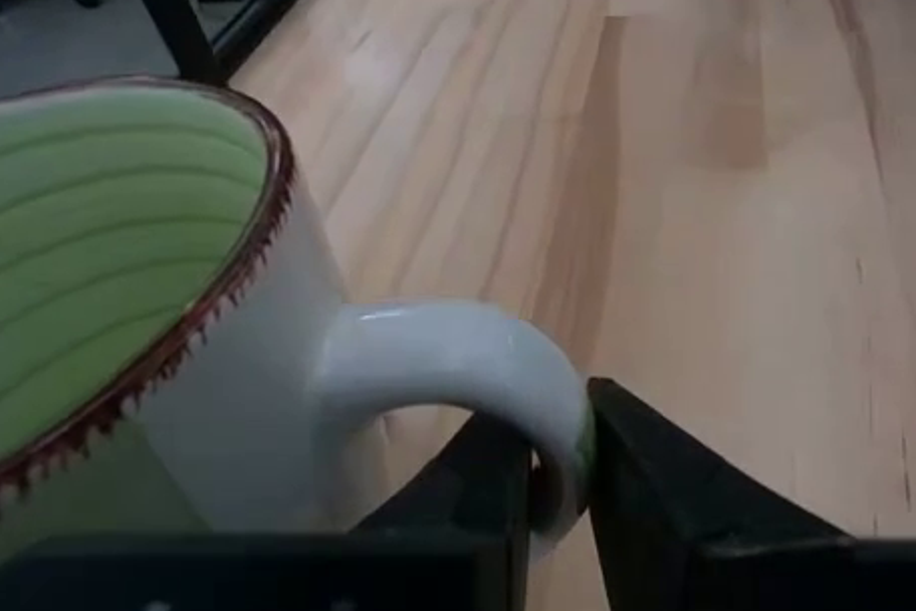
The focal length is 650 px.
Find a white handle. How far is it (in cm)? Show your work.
Position in the image: (442, 352)
Endpoints: (344, 310), (588, 480)
Apparent size = √((588 − 344)² + (480 − 310)²) = 297 px
Physical size ≈ 3.9 cm
Distance from the camera = focal length × physical size / apparent size = 650 × 3.9 / 297 = 8.5 cm
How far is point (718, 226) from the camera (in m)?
0.281
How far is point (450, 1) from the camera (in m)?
0.465
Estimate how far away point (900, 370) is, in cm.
22.4
